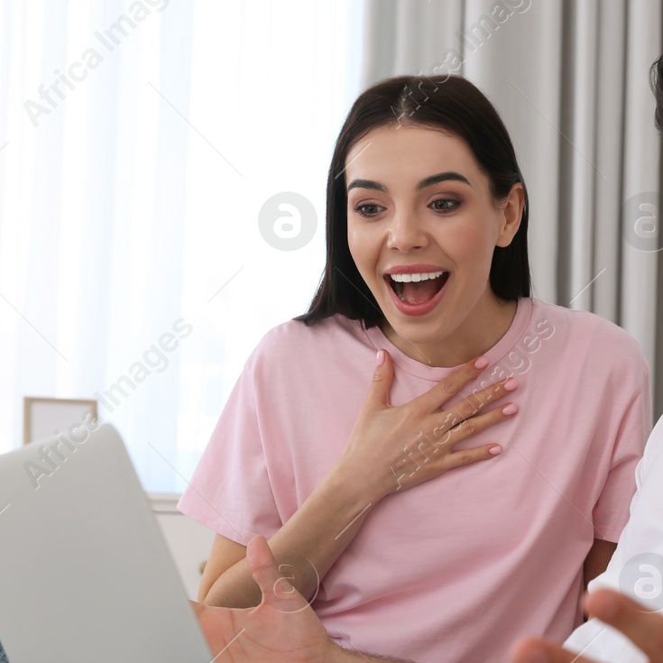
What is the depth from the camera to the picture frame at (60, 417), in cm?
257.2
